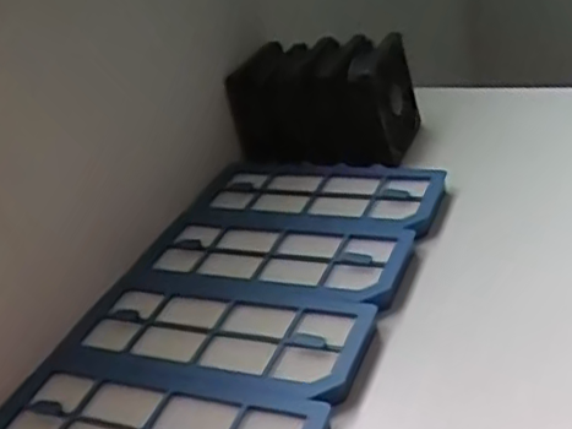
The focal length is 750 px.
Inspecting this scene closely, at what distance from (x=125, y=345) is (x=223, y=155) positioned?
254mm

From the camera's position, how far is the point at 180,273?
576 mm

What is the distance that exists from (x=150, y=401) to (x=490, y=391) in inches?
30.06

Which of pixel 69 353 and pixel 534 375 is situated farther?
pixel 534 375

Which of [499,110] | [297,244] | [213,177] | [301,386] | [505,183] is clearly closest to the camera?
[301,386]

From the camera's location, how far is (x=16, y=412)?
0.47 metres

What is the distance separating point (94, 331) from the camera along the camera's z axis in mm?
533

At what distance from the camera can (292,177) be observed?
67.4 cm

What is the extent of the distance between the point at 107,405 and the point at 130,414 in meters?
0.02

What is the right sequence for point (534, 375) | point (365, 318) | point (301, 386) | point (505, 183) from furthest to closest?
point (534, 375), point (505, 183), point (365, 318), point (301, 386)

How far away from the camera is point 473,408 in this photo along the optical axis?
1.09 metres

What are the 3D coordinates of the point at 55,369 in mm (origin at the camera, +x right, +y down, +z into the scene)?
(-153, 103, 502)

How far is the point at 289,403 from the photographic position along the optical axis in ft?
1.44

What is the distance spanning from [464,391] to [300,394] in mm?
655

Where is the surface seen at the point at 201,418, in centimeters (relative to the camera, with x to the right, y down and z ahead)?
(-5.0, 12.1, 44.8)

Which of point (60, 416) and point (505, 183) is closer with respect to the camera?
point (60, 416)

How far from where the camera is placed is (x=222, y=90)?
0.69 metres

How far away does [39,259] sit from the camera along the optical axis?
1.707ft

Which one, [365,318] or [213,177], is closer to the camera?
[365,318]

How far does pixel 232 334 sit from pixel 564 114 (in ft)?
1.51

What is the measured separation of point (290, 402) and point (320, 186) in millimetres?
249

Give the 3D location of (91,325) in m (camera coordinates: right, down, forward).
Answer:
(-0.139, 0.079, 0.540)

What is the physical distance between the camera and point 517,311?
3.510 feet
